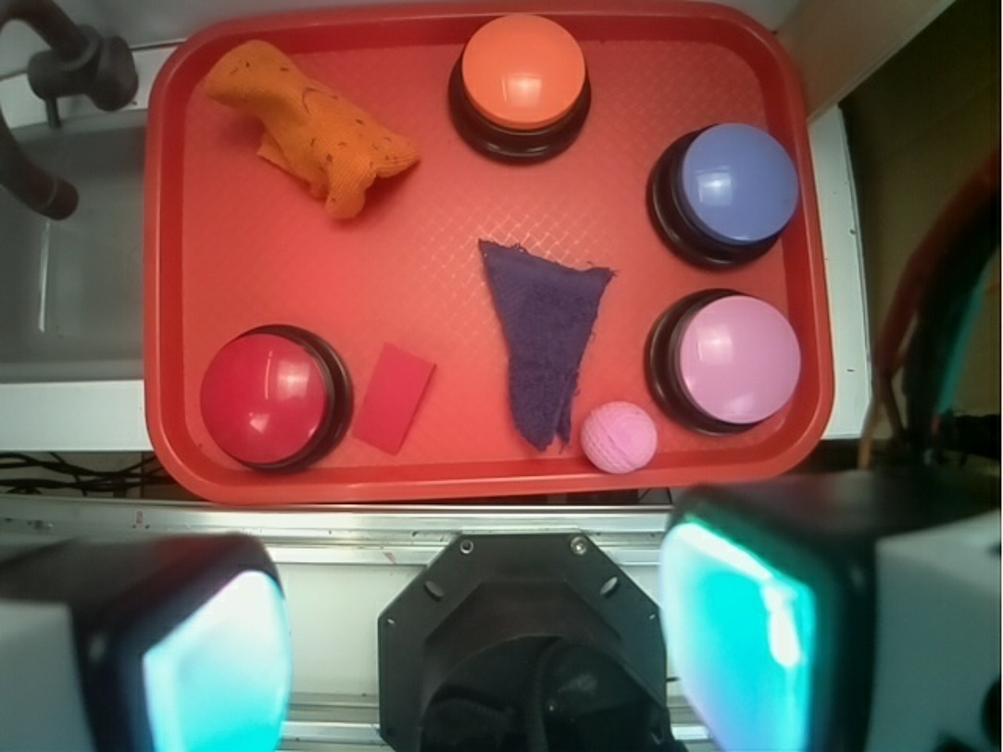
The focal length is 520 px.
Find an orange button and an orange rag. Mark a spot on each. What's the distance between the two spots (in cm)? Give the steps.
Orange button: pixel (522, 79), depth ≈ 28.8 cm
Orange rag: pixel (312, 126), depth ≈ 26.3 cm
Offset in the image plane ≈ 11.8 cm
Depth offset = 28.8 - 26.3 = 2.5 cm
Straight-line distance = √(offset in the image plane² + depth offset²) = √(11.8² + 2.5²) = 12.1 cm
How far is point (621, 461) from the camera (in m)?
0.281
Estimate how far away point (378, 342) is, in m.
0.308
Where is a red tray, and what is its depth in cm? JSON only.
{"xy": [423, 282], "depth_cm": 31.1}
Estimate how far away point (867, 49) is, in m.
0.249
